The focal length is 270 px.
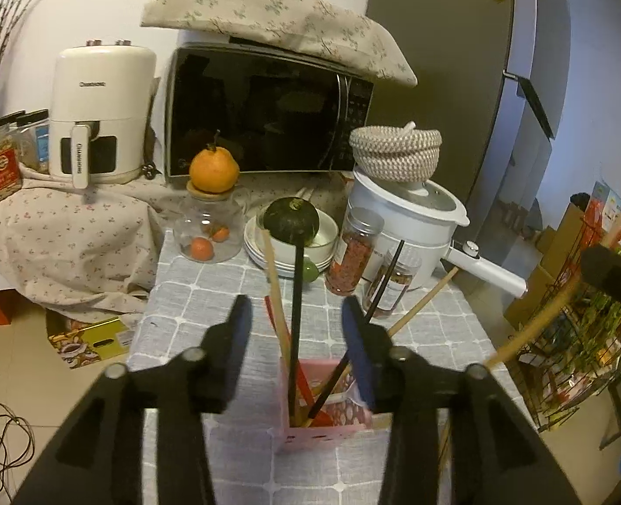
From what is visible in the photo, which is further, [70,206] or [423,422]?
[70,206]

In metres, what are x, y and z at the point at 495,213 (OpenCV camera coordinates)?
(0.492, -0.093, 0.587)

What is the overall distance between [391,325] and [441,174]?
44.2 cm

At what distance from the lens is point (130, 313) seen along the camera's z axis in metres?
0.50

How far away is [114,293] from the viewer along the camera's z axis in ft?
1.56

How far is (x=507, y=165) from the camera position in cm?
47.5

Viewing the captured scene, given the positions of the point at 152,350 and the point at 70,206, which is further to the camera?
the point at 70,206

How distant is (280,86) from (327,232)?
0.965 feet

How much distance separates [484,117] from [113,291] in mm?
956

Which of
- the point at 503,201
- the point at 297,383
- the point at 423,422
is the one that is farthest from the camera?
the point at 503,201

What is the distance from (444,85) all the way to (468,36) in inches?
6.71

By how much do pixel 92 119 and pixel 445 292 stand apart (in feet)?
2.57

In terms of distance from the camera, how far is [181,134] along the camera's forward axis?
1.305ft

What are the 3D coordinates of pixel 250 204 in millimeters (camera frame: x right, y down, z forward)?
(-132, -107, 582)

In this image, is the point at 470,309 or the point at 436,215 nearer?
the point at 436,215

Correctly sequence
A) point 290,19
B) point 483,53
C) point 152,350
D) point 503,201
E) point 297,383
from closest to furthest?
point 297,383 → point 152,350 → point 290,19 → point 483,53 → point 503,201

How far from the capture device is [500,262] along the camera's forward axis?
1.10 m

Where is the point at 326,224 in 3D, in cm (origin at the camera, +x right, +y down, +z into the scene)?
(3.0, -5.4, 51.0)

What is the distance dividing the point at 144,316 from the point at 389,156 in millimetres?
461

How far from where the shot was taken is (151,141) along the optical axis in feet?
1.56

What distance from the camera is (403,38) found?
59.4 centimetres

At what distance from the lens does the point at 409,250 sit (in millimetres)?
404

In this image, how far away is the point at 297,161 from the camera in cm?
56.2
